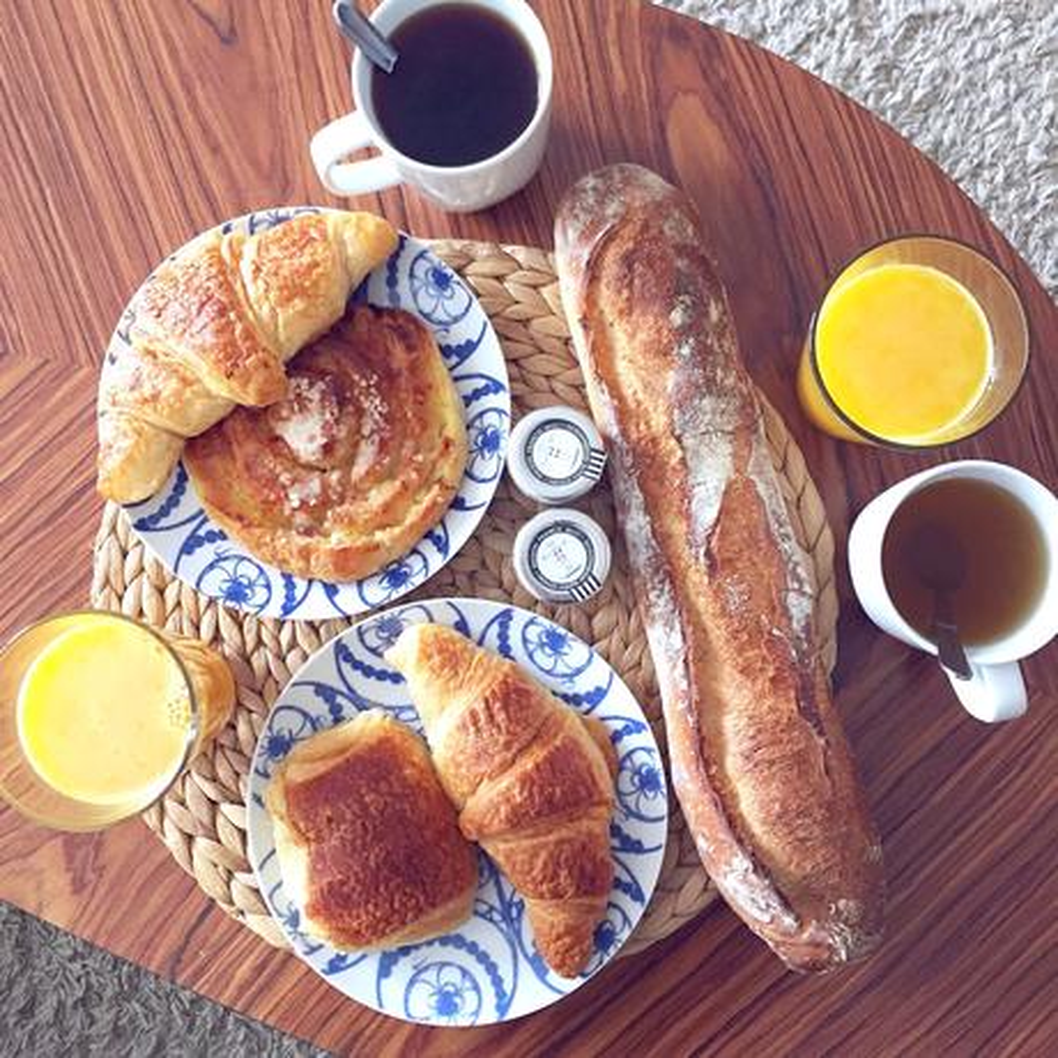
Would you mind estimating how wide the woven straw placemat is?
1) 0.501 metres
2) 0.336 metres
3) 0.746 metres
2) 0.336 metres
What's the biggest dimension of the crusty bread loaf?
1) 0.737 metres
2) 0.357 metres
2) 0.357 metres
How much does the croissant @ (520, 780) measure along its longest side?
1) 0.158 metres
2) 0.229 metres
1) 0.158 metres
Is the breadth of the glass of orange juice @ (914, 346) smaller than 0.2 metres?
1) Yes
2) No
1) Yes
